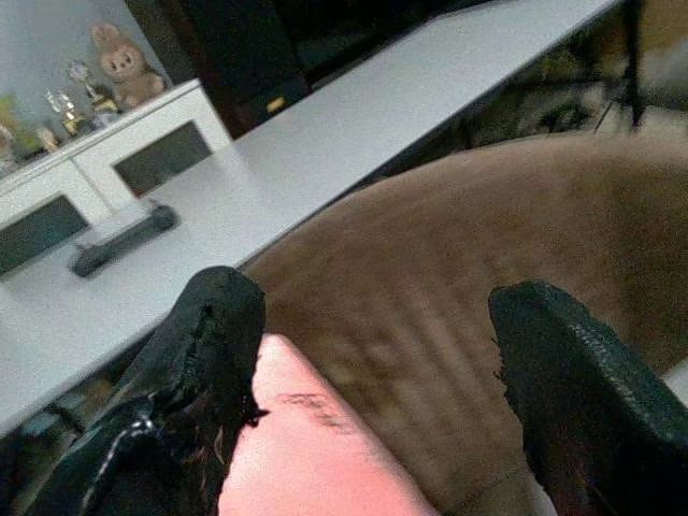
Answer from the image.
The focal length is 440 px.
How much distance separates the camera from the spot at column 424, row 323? Maybe 49.4 cm.
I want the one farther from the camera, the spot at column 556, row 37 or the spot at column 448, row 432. I think the spot at column 556, row 37.
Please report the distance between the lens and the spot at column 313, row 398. It's roughly 40.6 cm from the lens.
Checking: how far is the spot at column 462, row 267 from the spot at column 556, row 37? The distance is about 63.2 cm.
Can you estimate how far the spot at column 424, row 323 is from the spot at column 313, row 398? Somewhere around 15.8 cm.
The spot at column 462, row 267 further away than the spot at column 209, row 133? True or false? False.
